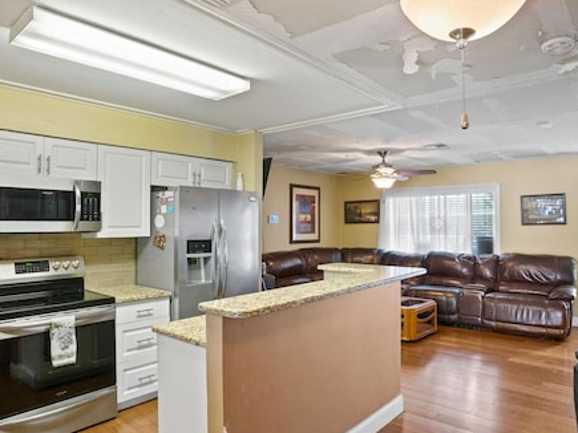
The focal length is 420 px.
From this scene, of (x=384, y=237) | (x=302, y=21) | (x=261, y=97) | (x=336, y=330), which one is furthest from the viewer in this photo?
(x=384, y=237)

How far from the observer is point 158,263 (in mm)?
3666

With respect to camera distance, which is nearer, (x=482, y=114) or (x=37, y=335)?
(x=37, y=335)

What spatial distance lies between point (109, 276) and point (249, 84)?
2.16 meters

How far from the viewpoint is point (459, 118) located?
148 inches

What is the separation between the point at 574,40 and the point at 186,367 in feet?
8.58

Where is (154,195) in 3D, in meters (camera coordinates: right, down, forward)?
(-1.15, -0.17, 3.74)

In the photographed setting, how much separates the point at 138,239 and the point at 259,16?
8.34 ft

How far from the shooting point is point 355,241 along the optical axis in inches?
312

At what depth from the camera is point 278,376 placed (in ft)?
6.83

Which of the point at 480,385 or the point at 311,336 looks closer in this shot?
the point at 311,336

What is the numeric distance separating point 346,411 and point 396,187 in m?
5.43

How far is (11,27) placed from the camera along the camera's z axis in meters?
2.22

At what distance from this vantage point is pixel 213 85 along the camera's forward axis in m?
2.75

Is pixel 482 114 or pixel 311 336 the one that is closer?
pixel 311 336

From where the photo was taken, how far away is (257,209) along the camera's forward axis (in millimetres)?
4093

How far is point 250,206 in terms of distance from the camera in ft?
13.2

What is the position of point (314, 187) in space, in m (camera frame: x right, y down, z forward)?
(0.47, -0.50, 7.50)

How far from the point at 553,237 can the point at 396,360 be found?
4.16m

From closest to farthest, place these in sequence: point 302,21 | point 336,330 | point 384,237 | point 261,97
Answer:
point 302,21 < point 336,330 < point 261,97 < point 384,237

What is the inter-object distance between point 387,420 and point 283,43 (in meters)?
2.53

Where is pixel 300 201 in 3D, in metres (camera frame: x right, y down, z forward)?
(0.22, -0.25, 7.23)

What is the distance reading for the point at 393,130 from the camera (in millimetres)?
4230
